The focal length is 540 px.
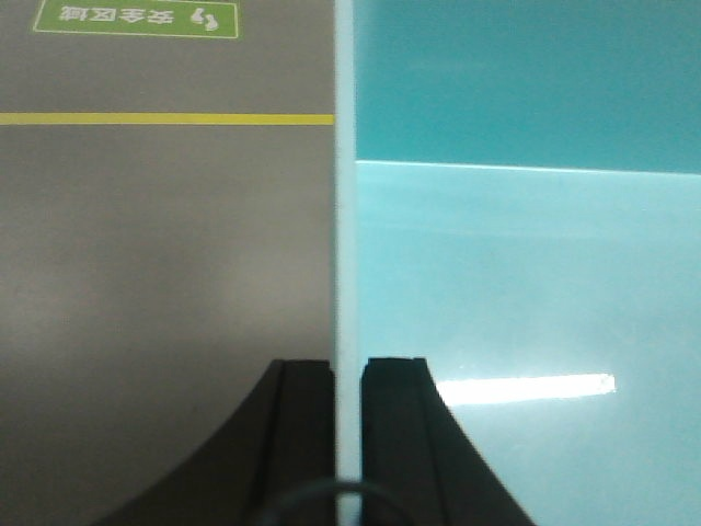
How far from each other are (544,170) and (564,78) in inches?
8.49

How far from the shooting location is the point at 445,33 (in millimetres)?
177

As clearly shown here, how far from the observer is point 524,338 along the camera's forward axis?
0.816 feet

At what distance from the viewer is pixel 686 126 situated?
29.2 centimetres

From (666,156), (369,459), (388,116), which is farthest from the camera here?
(666,156)

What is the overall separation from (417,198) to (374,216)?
0.044 meters

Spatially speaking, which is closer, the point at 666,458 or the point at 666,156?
the point at 666,458

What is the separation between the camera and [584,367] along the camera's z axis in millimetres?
244

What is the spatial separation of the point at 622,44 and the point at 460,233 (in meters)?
0.147

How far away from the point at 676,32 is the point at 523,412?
0.148 m

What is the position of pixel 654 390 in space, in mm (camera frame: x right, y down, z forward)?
(144, 69, 247)

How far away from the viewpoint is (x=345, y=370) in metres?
0.087

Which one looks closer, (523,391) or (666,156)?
(523,391)

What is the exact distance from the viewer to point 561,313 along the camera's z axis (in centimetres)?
26.9

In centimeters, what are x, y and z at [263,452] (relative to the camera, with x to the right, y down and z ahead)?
(-1.2, 3.3, 8.4)

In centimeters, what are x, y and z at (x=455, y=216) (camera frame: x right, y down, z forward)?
(7.2, -1.4, 33.3)

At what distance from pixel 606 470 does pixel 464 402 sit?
55 mm

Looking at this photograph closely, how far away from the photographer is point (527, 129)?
0.281m

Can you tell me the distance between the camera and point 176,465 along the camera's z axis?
1.005 meters

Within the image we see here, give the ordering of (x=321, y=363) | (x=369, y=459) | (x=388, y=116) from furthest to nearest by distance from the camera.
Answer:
(x=388, y=116), (x=321, y=363), (x=369, y=459)

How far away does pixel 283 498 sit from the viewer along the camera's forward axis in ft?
0.237

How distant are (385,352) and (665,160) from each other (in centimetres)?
28.3

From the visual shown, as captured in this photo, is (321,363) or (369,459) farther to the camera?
(321,363)
